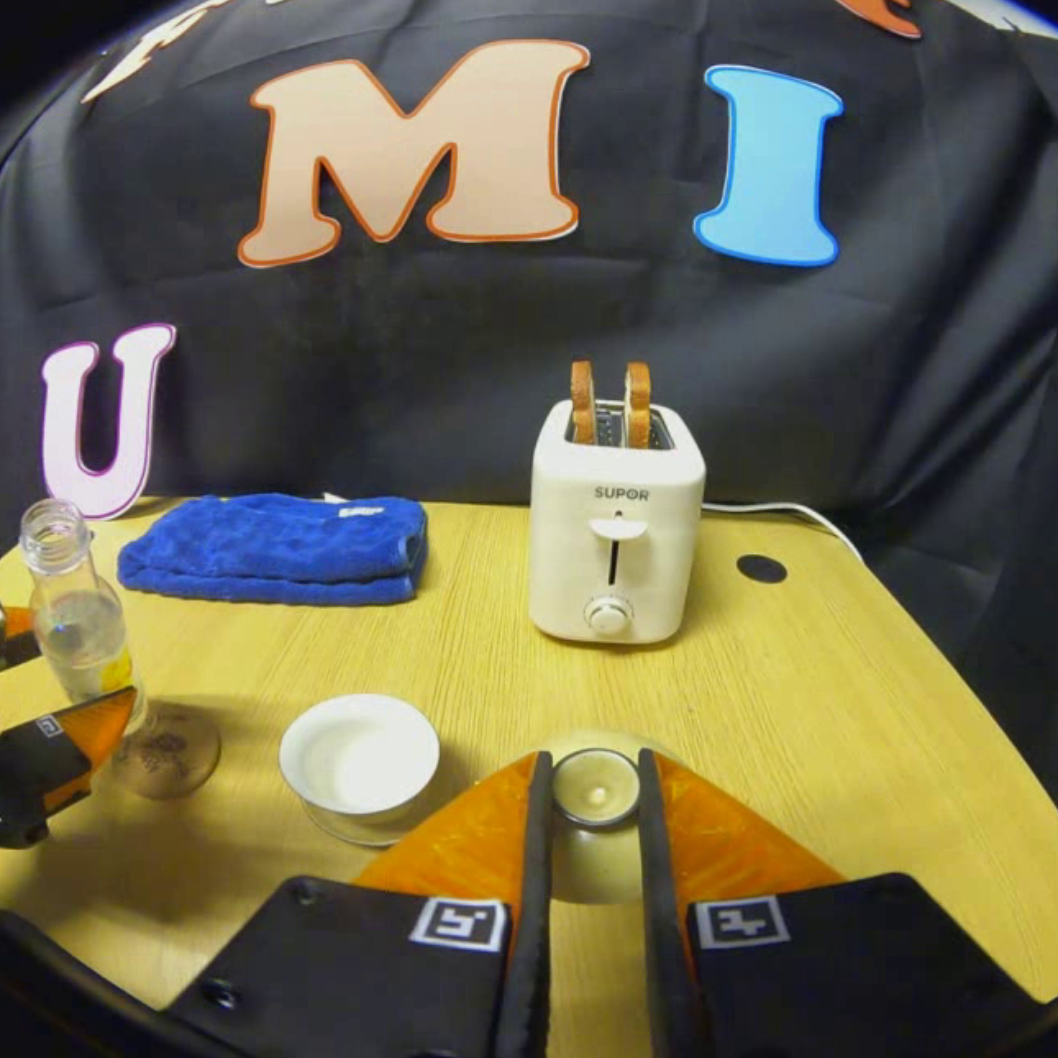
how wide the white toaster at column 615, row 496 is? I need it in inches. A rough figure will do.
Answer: 5 in
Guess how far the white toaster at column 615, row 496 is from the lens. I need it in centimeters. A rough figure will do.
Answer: 35 cm
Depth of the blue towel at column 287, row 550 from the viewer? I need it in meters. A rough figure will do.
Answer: 0.46 m
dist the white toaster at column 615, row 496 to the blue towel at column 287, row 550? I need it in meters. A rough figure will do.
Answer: 0.34 m
